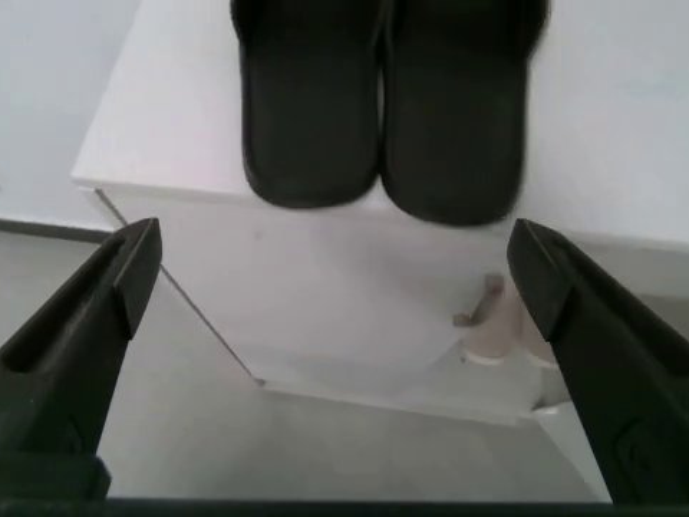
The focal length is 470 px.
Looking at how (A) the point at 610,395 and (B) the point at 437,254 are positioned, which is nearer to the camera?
(A) the point at 610,395

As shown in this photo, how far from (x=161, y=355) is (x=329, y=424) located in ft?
1.352

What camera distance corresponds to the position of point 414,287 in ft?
1.129

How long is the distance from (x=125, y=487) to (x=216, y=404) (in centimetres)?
24.7

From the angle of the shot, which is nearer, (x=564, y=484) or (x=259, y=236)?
(x=259, y=236)

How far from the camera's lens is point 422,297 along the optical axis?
362 mm

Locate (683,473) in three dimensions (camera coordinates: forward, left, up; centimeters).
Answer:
(7.4, -5.1, -3.2)

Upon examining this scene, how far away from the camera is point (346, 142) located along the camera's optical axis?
0.786 ft

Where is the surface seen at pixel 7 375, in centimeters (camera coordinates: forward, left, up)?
(7.3, 5.6, -2.0)

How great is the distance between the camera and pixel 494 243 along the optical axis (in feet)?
0.881

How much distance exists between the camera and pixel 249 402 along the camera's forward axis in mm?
1024

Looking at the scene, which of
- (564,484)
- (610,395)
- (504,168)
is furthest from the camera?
(564,484)

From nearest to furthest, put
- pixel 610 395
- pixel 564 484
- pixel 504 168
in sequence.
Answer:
1. pixel 610 395
2. pixel 504 168
3. pixel 564 484

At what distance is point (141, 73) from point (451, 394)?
75.5 centimetres

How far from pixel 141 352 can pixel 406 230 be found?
955 mm

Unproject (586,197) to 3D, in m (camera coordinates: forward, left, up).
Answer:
(0.250, -0.123, 0.031)

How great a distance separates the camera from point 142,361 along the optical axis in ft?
3.407

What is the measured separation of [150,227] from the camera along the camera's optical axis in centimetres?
11.7

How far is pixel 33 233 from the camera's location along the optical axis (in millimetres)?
1095

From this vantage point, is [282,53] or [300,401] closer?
[282,53]

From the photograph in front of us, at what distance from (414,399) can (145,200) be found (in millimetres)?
774

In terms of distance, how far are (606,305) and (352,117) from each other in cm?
17.5

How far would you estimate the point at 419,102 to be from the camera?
251 mm
